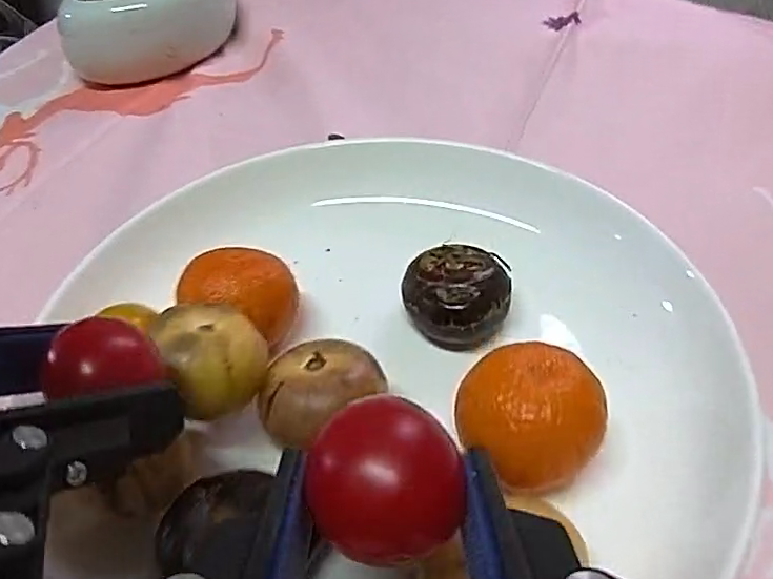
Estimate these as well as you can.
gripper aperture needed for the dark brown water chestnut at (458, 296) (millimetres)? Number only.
40
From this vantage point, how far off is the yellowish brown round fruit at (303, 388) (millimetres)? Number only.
192
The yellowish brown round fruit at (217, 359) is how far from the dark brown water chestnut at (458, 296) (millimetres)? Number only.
90
